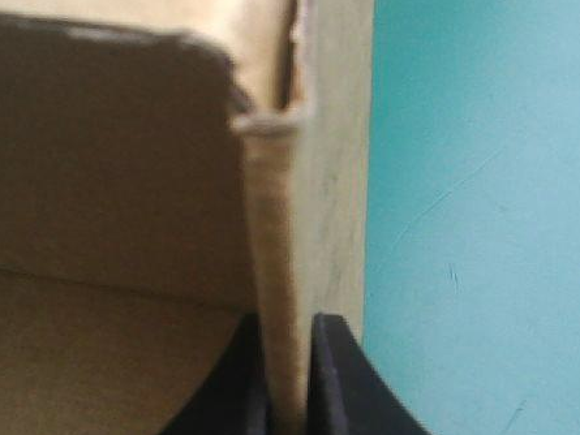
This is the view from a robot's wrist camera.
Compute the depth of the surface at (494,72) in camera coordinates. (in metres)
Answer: The depth is 0.307 metres.
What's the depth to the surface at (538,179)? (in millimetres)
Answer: About 275 millimetres.
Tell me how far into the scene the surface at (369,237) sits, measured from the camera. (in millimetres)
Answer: Its depth is about 272 millimetres.
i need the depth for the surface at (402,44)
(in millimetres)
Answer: About 324 millimetres from the camera.
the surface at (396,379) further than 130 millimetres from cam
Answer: yes
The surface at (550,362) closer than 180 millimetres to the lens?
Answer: no
